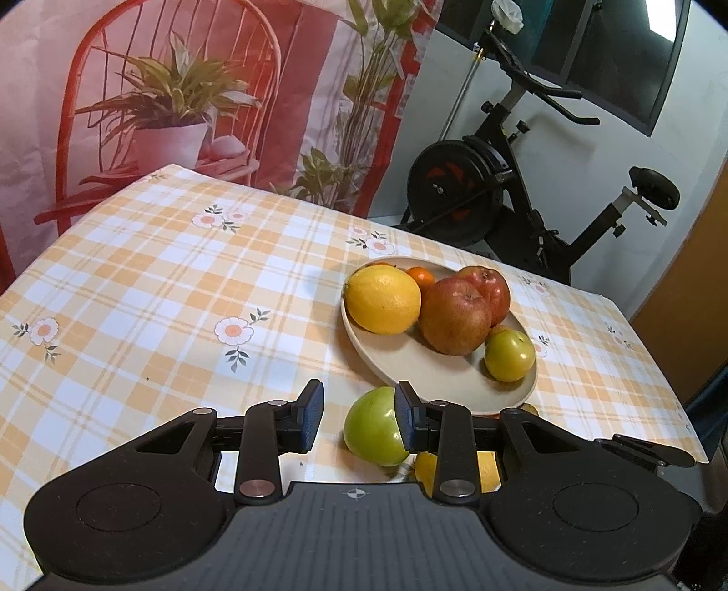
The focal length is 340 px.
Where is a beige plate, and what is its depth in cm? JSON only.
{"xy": [438, 376], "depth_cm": 27.5}
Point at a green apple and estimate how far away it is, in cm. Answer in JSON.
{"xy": [372, 438], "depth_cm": 17.9}
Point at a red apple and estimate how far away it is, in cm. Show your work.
Position in the image: (453, 313)
Edges: (428, 289), (479, 345)
Apparent size = sqrt((479 - 428)**2 + (345 - 289)**2) = 76 px
Actual size ~ 6.4 cm
Distance from the camera = focal length * actual size / apparent size = 340 * 6.4 / 76 = 28.6 cm
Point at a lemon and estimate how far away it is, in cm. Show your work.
Position in the image: (380, 294)
Edges: (344, 299), (420, 299)
Apparent size = 420 - 344 = 76 px
Actual size ~ 6.2 cm
Distance from the camera = focal length * actual size / apparent size = 340 * 6.2 / 76 = 27.7 cm
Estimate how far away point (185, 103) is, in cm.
43.2
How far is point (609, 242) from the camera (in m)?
1.114
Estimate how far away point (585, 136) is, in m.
1.055
